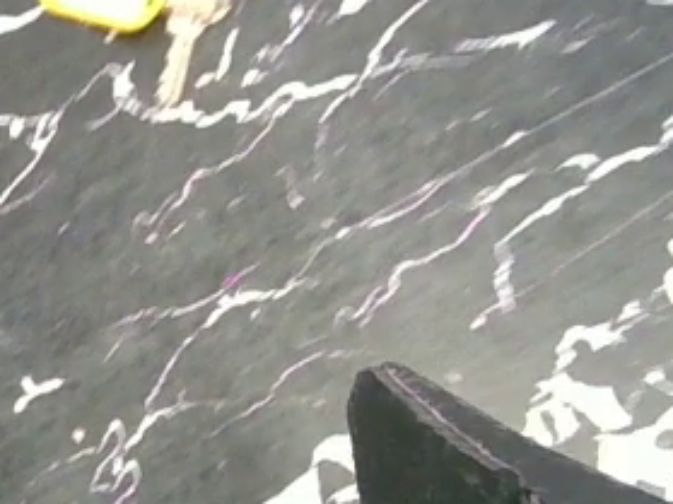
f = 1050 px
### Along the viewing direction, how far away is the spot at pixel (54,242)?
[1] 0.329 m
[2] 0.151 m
1

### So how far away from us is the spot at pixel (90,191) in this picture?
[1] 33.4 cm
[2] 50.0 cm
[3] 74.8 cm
1

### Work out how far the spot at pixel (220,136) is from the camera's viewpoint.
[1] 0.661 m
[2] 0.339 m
2

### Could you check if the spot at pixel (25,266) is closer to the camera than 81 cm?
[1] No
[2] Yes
2

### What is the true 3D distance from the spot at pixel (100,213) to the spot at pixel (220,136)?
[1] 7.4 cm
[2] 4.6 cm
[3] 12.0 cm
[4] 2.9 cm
2

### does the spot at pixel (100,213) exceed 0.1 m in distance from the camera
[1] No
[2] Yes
2

